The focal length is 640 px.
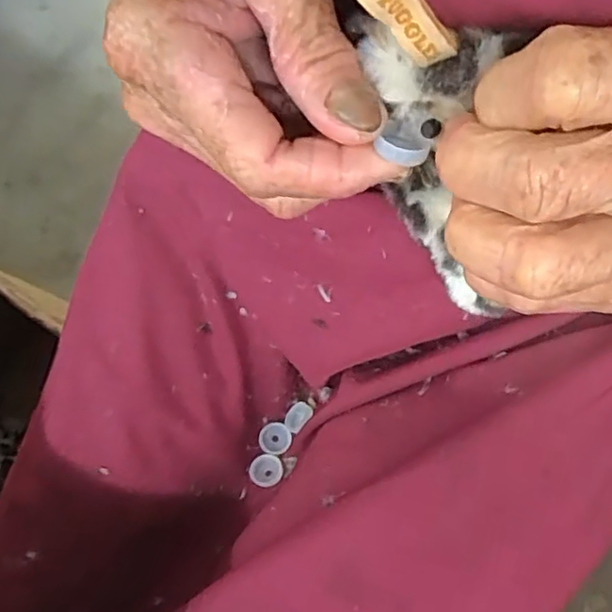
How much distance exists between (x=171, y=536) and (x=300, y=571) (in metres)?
0.11

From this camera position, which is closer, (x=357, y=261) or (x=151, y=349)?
(x=357, y=261)

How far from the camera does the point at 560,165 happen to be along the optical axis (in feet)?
0.45

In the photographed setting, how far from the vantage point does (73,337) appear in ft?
1.16

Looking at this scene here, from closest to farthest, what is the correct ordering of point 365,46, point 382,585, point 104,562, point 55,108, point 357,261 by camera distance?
1. point 365,46
2. point 382,585
3. point 357,261
4. point 104,562
5. point 55,108

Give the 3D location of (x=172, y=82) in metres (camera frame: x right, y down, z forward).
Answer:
(-0.033, -0.058, 0.179)

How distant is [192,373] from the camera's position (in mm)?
336

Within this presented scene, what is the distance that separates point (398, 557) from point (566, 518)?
7.3cm

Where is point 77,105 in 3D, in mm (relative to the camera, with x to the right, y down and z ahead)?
(-424, -381, 1354)

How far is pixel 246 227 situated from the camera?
0.30 meters

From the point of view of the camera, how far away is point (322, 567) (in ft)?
0.78

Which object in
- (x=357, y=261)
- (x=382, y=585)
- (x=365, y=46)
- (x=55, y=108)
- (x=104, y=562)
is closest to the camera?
(x=365, y=46)

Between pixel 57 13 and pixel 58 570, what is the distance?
143.2 centimetres

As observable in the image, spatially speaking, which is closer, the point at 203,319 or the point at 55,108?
the point at 203,319

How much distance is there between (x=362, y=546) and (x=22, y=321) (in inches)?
31.08

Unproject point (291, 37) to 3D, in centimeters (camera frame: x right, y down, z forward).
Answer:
(-0.3, -7.3, 18.2)

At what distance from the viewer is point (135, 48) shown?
0.18m

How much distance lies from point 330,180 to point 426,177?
0.108 feet

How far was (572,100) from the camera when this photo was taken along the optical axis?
13.2 cm

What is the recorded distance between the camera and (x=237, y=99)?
7.11 inches

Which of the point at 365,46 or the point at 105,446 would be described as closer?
the point at 365,46

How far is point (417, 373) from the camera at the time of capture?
0.28 meters

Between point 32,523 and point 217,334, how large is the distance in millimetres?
119
